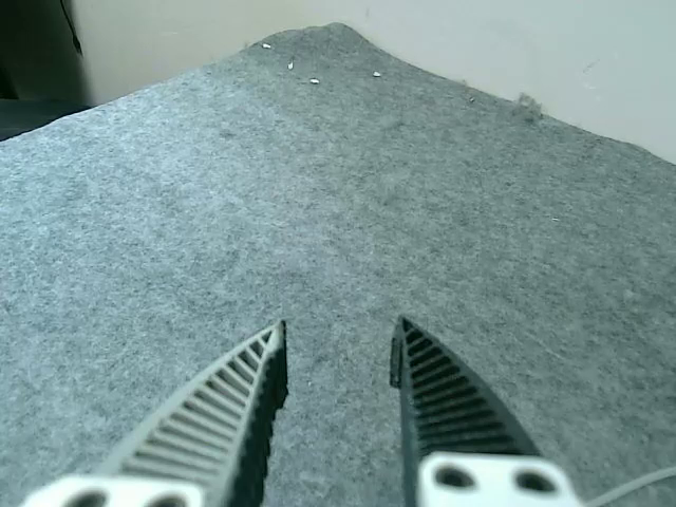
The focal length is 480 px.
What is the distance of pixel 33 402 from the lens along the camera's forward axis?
8.66 inches

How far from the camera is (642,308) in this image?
0.878ft

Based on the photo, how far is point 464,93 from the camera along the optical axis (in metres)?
0.40

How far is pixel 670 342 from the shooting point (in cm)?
25.5

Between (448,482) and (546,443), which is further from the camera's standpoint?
(546,443)

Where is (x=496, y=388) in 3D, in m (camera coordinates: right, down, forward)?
(0.079, 0.064, 0.234)

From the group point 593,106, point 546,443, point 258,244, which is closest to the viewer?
point 546,443

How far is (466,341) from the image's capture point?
24.9 cm

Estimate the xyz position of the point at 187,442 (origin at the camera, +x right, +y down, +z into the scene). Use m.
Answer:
(-0.027, 0.034, 0.088)

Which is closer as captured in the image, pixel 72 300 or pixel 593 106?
pixel 72 300

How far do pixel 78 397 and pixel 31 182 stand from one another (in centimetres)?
16.6

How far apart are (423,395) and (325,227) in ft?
0.67

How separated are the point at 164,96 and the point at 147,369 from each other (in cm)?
23.8

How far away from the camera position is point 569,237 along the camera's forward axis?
0.30 m

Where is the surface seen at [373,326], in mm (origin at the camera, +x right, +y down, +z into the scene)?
(20, 37, 253)

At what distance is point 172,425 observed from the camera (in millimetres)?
91

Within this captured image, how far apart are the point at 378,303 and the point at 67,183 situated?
0.22 m

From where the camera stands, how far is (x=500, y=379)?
0.24m

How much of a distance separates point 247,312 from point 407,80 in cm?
26.1

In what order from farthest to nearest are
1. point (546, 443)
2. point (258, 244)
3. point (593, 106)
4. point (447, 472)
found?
point (593, 106) → point (258, 244) → point (546, 443) → point (447, 472)

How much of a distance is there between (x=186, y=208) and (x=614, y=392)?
0.854 feet

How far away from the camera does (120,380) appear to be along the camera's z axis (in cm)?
22.9
